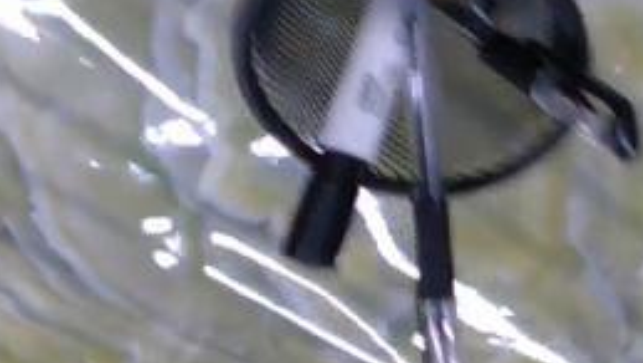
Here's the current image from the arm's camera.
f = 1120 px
Estimate the depth separation of point 8,8 relative to point 569,75. Tell me briefly.
=> The gap is 14.9 cm.
Report the depth value at point 306,307. Tell me briefly.
=> Around 51.5 cm.
Is distance camera to point 11,200 smaller than 30 cm? Return a boolean.
=> false
whats closer to the camera point 609,252 or point 532,26
Tell me briefly.
=> I'd say point 532,26.
